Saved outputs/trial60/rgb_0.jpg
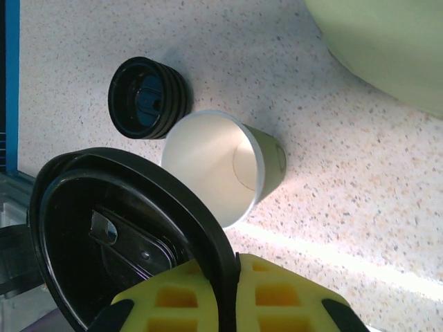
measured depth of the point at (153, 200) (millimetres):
71
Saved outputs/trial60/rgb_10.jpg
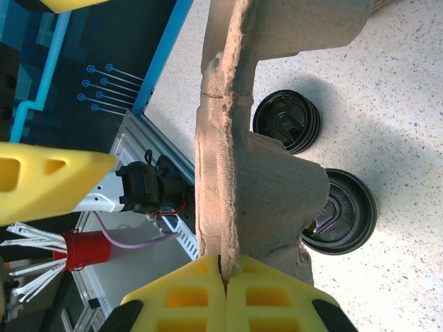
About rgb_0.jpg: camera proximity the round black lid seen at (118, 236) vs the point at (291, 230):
round black lid seen at (118, 236)
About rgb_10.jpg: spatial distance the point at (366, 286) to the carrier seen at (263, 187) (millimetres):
342
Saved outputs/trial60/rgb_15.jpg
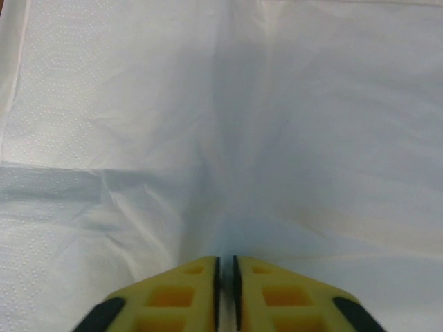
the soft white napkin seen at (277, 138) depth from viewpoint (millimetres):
102
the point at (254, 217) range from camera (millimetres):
98
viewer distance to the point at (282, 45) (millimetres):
110
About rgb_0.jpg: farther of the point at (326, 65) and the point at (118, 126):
point at (118, 126)
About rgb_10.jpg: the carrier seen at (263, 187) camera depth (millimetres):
90
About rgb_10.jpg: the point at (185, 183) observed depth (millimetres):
564
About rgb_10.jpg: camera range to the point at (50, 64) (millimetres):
579
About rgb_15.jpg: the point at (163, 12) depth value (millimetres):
111
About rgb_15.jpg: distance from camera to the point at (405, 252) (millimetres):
95
